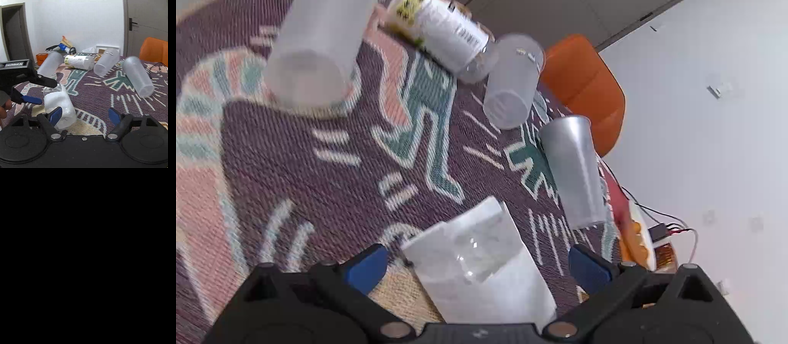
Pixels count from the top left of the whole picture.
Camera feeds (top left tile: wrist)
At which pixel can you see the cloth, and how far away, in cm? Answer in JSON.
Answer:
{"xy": [94, 93], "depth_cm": 29.3}

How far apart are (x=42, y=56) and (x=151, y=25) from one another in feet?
8.52

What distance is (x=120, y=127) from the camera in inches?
2.59

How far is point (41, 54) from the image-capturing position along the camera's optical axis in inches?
93.38

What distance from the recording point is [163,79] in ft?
1.05

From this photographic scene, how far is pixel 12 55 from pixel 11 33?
0.78 m

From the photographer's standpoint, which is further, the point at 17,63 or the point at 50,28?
the point at 50,28

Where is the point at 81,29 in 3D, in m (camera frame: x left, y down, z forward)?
(0.056, -1.089, 1.708)

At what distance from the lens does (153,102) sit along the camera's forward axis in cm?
22.8

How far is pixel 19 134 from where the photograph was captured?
1.94 inches

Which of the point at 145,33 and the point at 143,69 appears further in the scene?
the point at 145,33

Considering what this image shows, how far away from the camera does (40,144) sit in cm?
4.5

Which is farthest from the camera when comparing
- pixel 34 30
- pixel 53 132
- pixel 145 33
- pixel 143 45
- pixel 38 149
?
pixel 34 30

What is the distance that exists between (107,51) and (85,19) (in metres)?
1.59

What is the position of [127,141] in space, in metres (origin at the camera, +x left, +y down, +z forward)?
(-0.027, 0.035, 0.048)

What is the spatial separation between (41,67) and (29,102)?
0.17 metres

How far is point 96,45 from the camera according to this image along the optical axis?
1769 mm

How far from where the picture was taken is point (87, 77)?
14.61 inches
